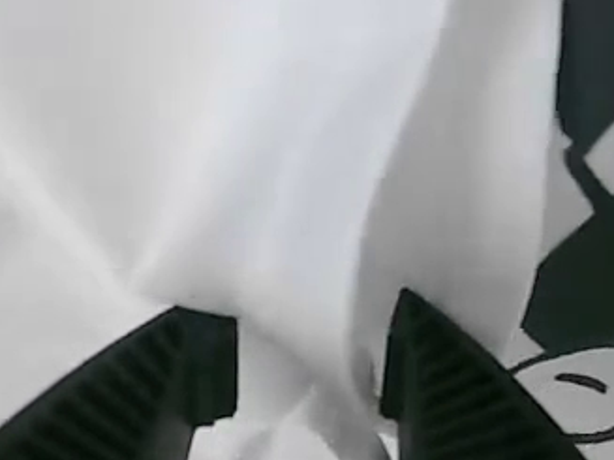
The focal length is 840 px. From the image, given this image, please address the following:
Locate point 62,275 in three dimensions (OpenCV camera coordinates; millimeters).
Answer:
(-42, 8, 145)

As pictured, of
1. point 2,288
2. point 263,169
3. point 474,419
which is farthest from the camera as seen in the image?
point 2,288

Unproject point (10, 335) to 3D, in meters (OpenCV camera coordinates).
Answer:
(-0.055, 0.019, 0.158)

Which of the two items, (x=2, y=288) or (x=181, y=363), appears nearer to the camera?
(x=181, y=363)

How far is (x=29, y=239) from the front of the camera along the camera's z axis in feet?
0.473

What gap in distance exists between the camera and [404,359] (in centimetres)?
11.9

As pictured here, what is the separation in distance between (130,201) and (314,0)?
44 millimetres

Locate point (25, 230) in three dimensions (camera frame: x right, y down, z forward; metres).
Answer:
(-0.048, 0.000, 0.143)

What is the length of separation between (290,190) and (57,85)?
0.135 feet

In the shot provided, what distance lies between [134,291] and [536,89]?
0.072 meters

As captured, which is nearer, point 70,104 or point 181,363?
point 181,363

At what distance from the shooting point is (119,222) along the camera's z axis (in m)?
0.137

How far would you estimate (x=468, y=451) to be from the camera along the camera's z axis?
0.325ft

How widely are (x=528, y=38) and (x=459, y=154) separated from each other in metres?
0.020

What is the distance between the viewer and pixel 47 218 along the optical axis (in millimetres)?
139

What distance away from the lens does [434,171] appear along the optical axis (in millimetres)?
127

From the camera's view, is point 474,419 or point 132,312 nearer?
point 474,419

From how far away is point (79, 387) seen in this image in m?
0.106

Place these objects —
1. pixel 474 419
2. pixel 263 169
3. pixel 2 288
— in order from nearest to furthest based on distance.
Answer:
pixel 474 419 → pixel 263 169 → pixel 2 288

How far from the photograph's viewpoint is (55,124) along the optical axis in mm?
136

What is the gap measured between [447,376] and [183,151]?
0.053m

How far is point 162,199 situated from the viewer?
0.134 metres
